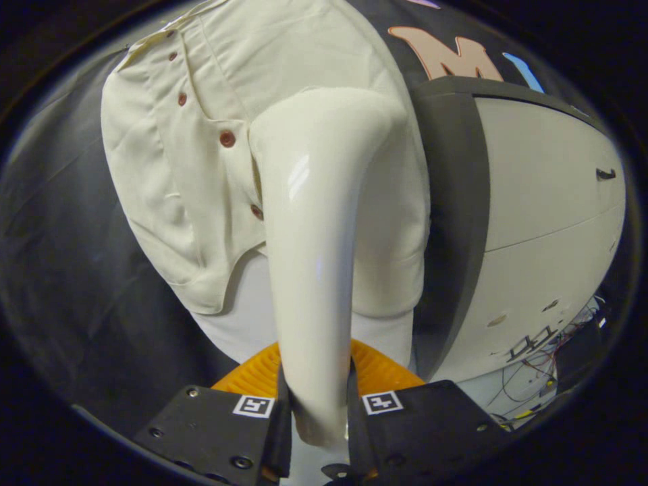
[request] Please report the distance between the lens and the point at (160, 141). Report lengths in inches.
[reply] 6.2 inches
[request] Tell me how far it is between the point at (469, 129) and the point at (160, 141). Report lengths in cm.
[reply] 27.0 centimetres
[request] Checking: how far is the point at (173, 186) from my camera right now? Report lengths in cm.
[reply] 18.4 centimetres
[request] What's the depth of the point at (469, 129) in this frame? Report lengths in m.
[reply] 0.102 metres
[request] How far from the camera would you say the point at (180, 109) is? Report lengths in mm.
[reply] 135 millimetres
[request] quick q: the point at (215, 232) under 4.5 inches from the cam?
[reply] no
